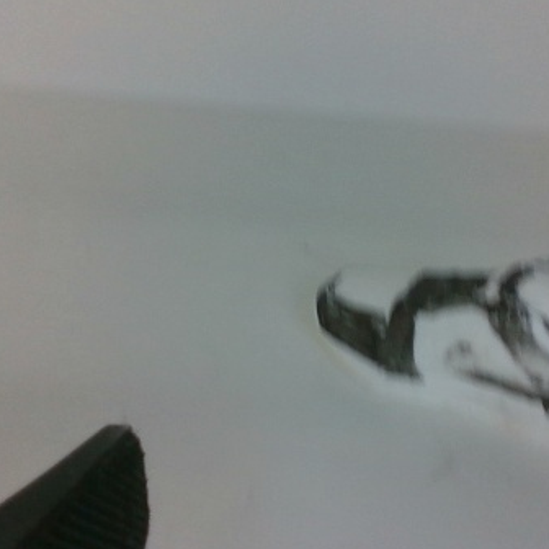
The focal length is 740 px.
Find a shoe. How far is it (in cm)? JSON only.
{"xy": [512, 329], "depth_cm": 29.0}
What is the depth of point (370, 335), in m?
0.33
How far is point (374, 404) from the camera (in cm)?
33.6
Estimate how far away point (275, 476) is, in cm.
29.8
